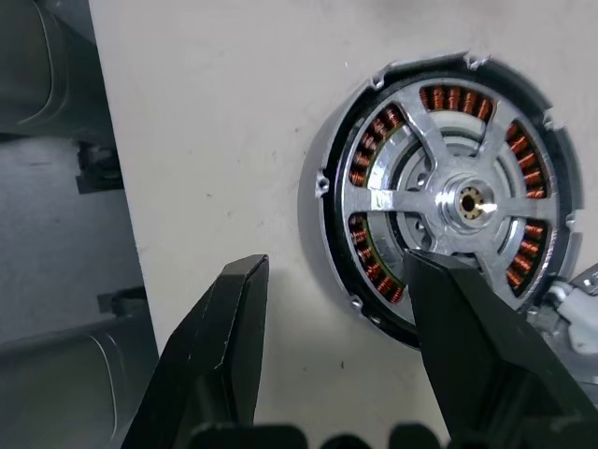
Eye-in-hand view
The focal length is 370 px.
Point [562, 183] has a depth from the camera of 125 mm.
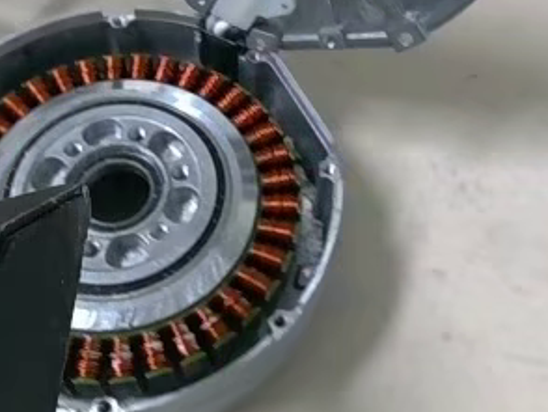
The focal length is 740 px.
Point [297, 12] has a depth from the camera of 158 mm.
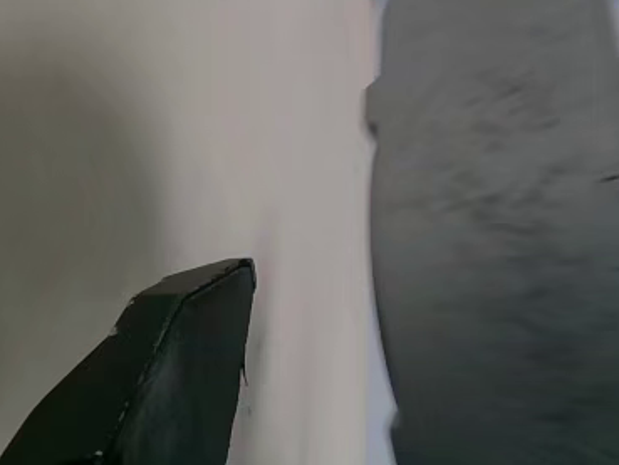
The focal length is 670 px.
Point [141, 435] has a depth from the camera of 69 mm.
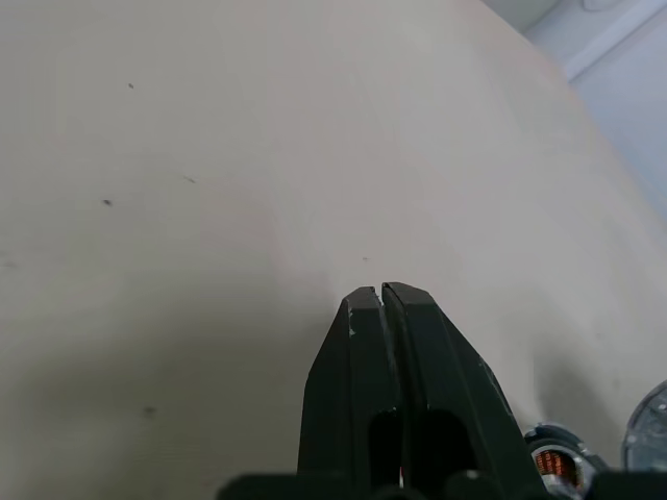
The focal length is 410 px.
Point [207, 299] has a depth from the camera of 124 mm.
